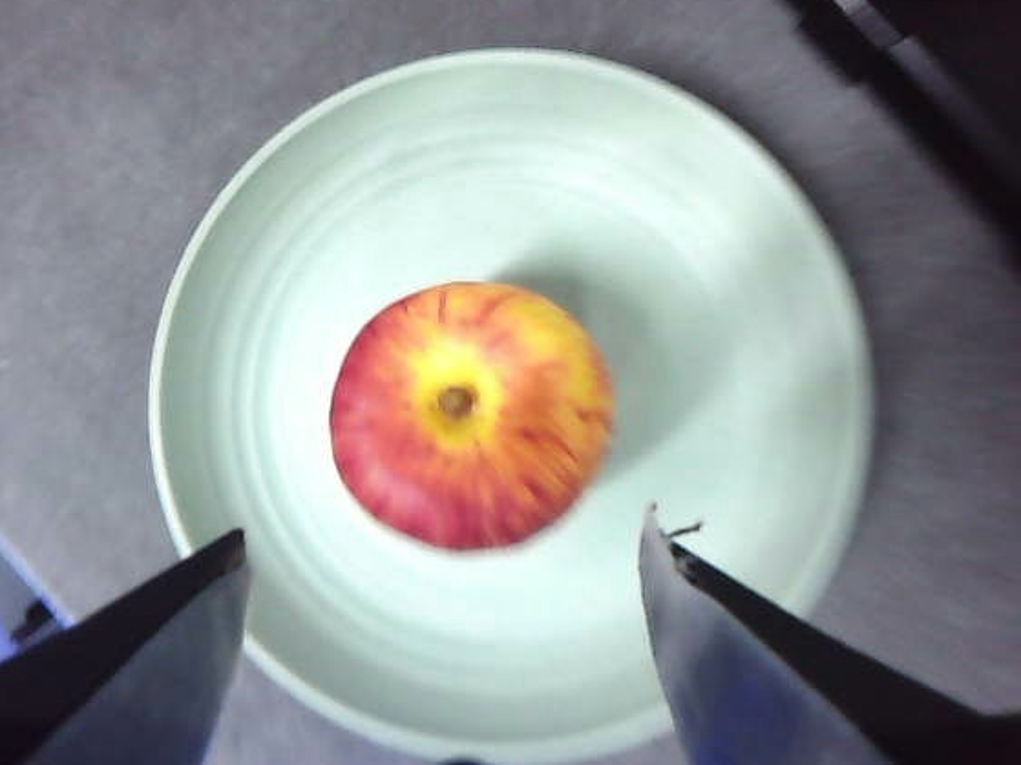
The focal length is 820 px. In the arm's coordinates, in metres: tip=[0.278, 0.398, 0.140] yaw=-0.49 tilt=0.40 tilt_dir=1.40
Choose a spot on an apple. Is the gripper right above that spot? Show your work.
Apple: pixel (470, 400)
Spot straight below the gripper: (480, 510)
Offset right in the image ~ -0.003 m
Offset up in the image ~ 0.025 m
Image right, in the arm's axes = (cos(yaw), sin(yaw)) = (cos(-0.49), sin(-0.49)) = (0.882, -0.471)
Image up, in the arm's axes = (-sin(yaw), cos(yaw)) = (0.471, 0.882)
Move = offset right * image right + offset up * image up = -0.003 * (0.882, -0.471) + 0.025 * (0.471, 0.882) = (0.009, 0.023) m
Goal = tip + move = (0.278, 0.398) + (0.009, 0.023) = (0.287, 0.421) m
Distance to move = sqrt(0.009**2 + 0.023**2) = 0.025 m
Lined up (within 0.02 m)? 0.025 >= 0.02, so no
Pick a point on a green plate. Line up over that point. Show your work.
Green plate: pixel (565, 176)
Spot straight below the gripper: (480, 510)
Offset right in the image ~ 0.018 m
Offset up in the image ~ 0.090 m
Image right, in the arm's axes = (cos(yaw), sin(yaw)) = (cos(-0.49), sin(-0.49)) = (0.882, -0.471)
Image up, in the arm's axes = (-sin(yaw), cos(yaw)) = (0.471, 0.882)
Move = offset right * image right + offset up * image up = 0.018 * (0.882, -0.471) + 0.090 * (0.471, 0.882) = (0.058, 0.071) m
Goal = tip + move = (0.278, 0.398) + (0.058, 0.071) = (0.336, 0.469) m
Distance to move = sqrt(0.058**2 + 0.071**2) = 0.092 m
Lined up before the move (within 0.02 m)? 0.092 >= 0.02, so no
